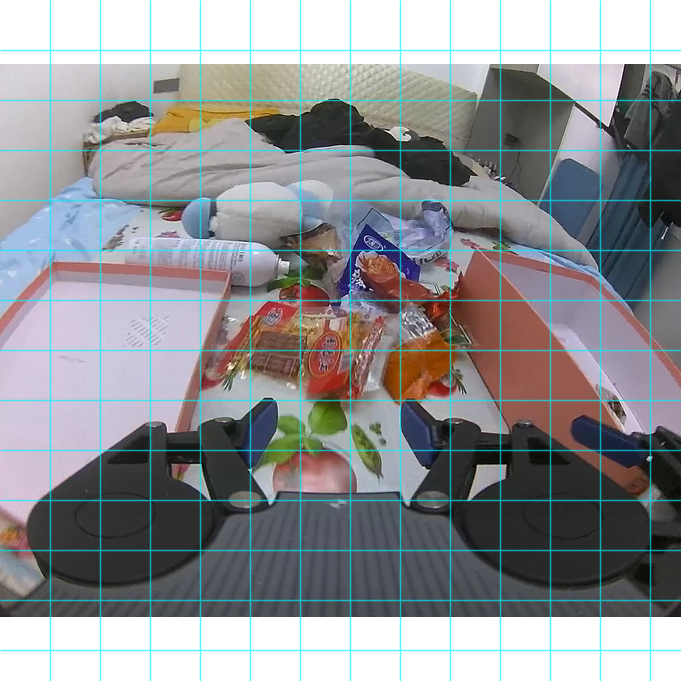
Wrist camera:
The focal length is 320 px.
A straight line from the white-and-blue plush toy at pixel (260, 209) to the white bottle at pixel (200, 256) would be 10 cm long.
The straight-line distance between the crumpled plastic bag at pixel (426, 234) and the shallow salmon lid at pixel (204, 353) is 44 cm.
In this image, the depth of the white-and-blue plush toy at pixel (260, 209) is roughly 40 cm.
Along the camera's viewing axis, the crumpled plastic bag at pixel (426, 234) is 56 cm out.
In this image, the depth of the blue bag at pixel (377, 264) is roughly 44 cm.
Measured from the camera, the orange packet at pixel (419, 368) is 33 cm away.
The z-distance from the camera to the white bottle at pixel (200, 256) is 37 cm.
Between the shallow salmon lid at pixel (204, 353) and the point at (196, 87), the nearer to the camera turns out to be the shallow salmon lid at pixel (204, 353).
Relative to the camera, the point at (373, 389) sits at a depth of 30 cm.
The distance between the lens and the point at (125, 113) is 117 cm.
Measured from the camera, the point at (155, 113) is 139 cm away.
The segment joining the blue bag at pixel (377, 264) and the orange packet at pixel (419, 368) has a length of 18 cm.
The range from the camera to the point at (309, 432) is 27 cm.
